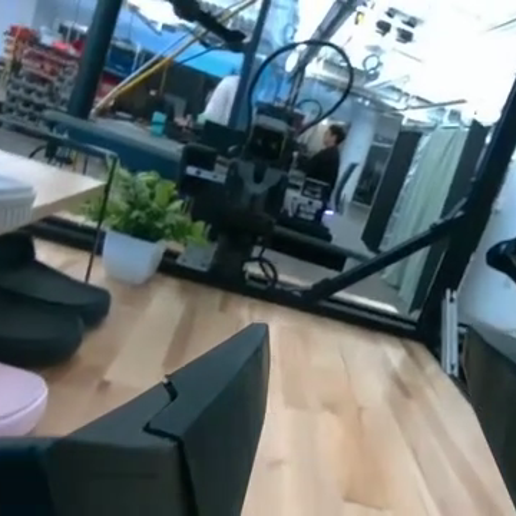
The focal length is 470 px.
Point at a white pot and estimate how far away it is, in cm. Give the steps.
Location: (132, 255)
Opposite edges: (126, 281), (136, 237)
Span in the image = sqrt((136 - 126)^2 + (281 - 237)^2) = 45 px
Real span ≈ 6.7 cm
Distance = focal length * real span / span in the image = 470 * 6.7 / 45 = 70.0 cm
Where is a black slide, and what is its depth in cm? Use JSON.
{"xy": [15, 273], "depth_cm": 50.3}
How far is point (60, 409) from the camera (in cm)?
38.6
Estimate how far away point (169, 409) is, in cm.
6.5
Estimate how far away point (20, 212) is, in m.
0.29
